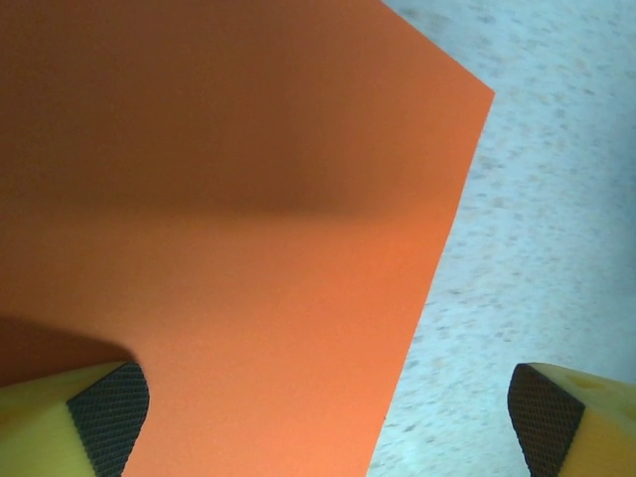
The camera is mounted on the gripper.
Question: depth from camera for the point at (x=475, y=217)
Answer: 16.0 cm

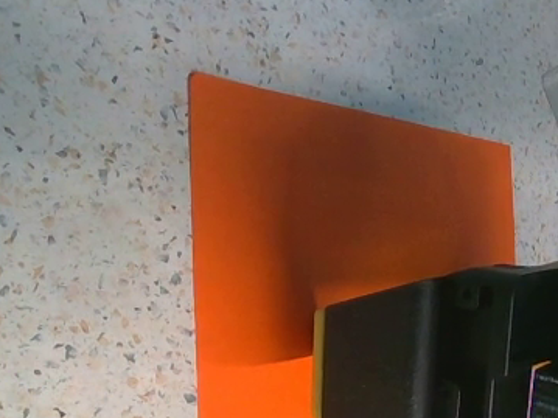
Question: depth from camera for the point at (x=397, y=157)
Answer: 25.1 cm

